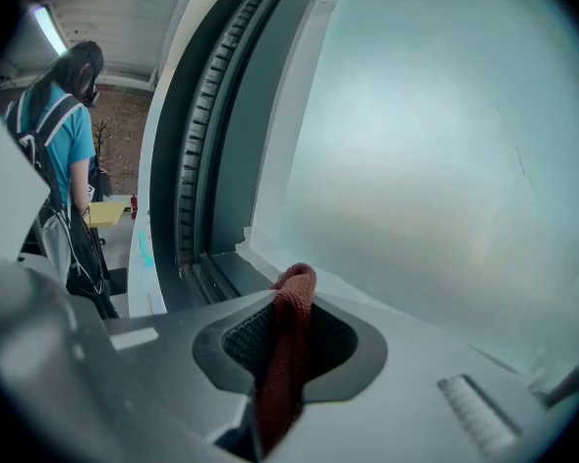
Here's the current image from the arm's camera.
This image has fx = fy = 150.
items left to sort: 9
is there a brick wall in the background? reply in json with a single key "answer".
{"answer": "yes"}
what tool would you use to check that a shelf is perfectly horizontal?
a spirit level
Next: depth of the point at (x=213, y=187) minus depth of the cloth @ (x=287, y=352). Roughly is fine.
5 cm
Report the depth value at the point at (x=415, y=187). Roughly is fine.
7 cm
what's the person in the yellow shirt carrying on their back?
the shirt is actually blue, and they're carrying a backpack.
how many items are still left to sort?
there are 9 items left to sort.
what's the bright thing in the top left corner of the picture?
a ceiling tube light
